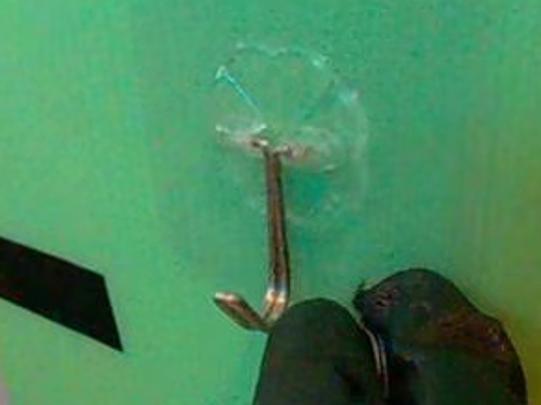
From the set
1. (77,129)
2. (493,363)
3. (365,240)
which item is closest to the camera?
(493,363)

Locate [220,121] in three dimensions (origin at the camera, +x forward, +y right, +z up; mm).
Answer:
(114, -7, 12)

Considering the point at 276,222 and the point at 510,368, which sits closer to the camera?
the point at 510,368

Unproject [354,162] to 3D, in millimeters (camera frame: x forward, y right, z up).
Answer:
(104, 12, 5)

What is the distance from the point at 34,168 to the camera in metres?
0.152

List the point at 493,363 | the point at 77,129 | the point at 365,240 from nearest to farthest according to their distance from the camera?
the point at 493,363, the point at 365,240, the point at 77,129

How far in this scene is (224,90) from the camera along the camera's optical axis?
0.112 m

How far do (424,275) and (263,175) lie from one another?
29 millimetres

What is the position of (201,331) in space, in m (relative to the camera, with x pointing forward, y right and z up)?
(0.138, -0.012, -0.024)

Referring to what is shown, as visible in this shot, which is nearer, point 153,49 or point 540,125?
point 540,125

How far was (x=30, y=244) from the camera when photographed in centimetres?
16.7

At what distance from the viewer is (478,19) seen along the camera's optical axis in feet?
0.286

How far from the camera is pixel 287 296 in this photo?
0.393 feet

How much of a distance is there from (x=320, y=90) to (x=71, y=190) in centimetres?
6.4

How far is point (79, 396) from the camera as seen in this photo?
0.184 metres

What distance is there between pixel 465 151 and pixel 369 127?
0.013 m

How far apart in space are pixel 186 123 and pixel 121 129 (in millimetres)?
16

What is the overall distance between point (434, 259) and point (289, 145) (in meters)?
0.026

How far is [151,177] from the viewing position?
0.129m

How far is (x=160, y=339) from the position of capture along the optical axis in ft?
0.486

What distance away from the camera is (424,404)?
0.076 meters
